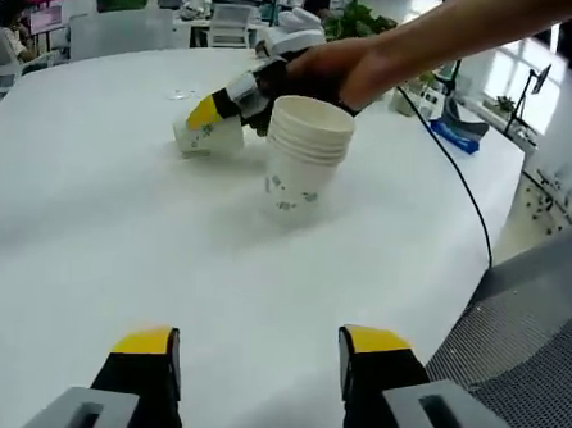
| far object the point at (222, 212) vs the point at (91, 124) | point at (91, 124) |
| the white table at (72, 241) distance to camera (cm) | 19.3 |
| the point at (330, 415) camera depth (cm) | 14.8 |
| depth at the point at (248, 121) (cm) | 29.5 |
